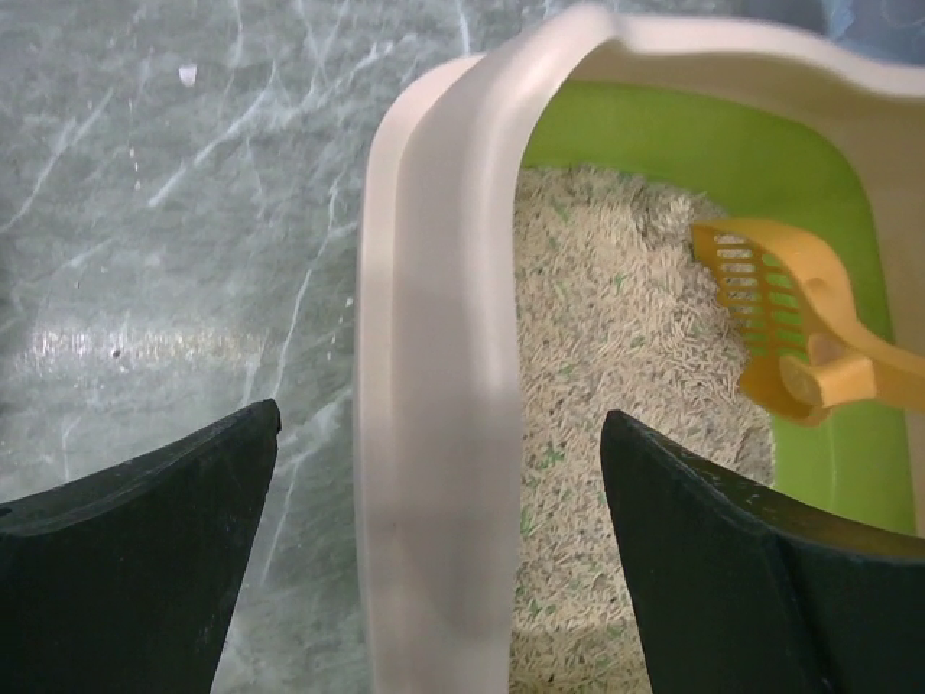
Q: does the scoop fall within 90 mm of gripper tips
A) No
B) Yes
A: A
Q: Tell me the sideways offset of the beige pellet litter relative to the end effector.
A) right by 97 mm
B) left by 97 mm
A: A
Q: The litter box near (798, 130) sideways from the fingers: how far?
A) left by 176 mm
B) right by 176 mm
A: B
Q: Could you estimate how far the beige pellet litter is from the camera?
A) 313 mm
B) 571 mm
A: A
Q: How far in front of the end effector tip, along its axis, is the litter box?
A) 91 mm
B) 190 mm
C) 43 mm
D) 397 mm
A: B
